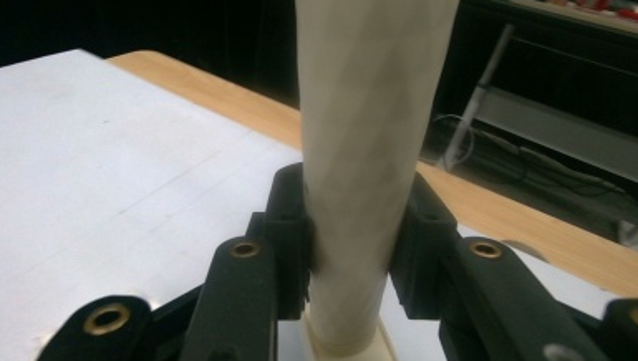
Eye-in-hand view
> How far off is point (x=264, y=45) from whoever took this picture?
135.2 centimeters
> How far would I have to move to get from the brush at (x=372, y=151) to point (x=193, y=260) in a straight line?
19.6 centimeters
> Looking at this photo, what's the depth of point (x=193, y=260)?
23.0 centimeters
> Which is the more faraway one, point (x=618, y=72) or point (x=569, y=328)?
point (x=618, y=72)
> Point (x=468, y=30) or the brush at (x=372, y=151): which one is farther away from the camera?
point (x=468, y=30)
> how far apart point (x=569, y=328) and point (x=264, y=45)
142.3 centimeters
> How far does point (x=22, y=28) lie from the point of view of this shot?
85.2 centimeters
